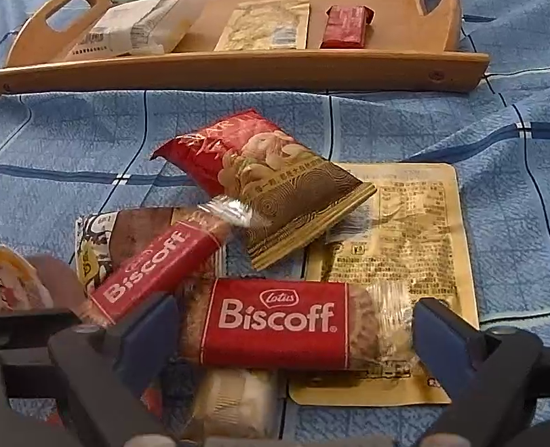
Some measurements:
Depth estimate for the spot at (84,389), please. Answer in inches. 2.8 inches
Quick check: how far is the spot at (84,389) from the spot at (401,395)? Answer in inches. 4.4 inches
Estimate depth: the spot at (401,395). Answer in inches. 6.0 inches
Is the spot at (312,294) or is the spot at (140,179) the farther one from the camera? the spot at (140,179)
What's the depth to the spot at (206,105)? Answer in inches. 11.0 inches
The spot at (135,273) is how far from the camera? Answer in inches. 6.6 inches
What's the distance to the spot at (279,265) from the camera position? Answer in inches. 8.0 inches
